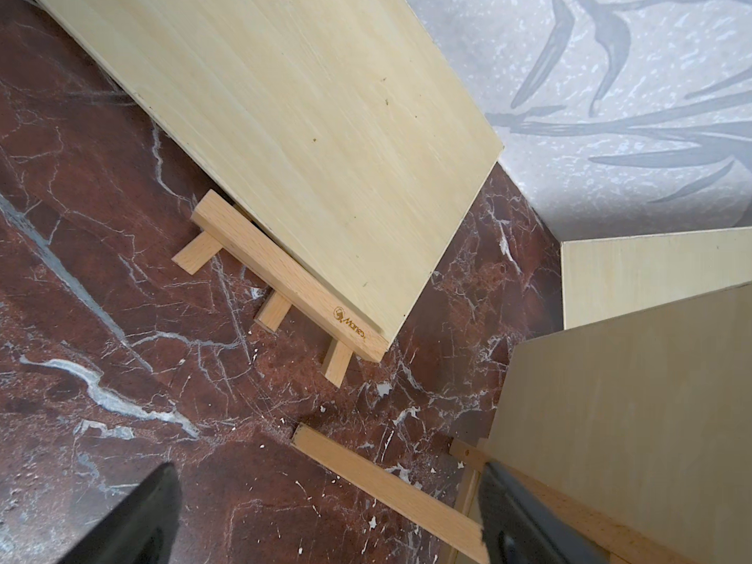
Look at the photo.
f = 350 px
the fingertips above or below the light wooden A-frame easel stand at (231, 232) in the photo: below
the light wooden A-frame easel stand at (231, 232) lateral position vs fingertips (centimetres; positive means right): -7
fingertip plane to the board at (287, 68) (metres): 0.30
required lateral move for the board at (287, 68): left
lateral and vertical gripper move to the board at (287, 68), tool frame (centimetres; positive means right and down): [-4, -10]
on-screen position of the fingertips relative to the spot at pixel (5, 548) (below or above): above
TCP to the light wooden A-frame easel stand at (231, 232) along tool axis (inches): 7
